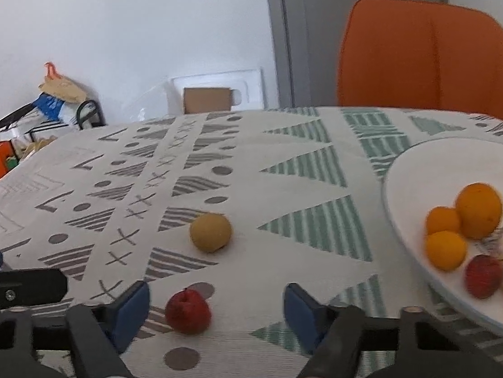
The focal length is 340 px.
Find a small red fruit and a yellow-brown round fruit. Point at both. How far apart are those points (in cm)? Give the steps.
Small red fruit: at (187, 310), depth: about 16.8 cm
Yellow-brown round fruit: at (211, 231), depth: about 21.7 cm
Offset across the image: about 3.9 cm
Depth offset = 21.7 - 16.8 = 4.9 cm
Distance = sqrt(offset across the image^2 + depth offset^2) = sqrt(3.9^2 + 4.9^2) = 6.3 cm
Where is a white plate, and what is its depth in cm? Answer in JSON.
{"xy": [409, 162], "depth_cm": 21.5}
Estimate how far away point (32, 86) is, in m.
1.789
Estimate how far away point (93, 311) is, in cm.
9.1
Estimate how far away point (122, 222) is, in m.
0.260
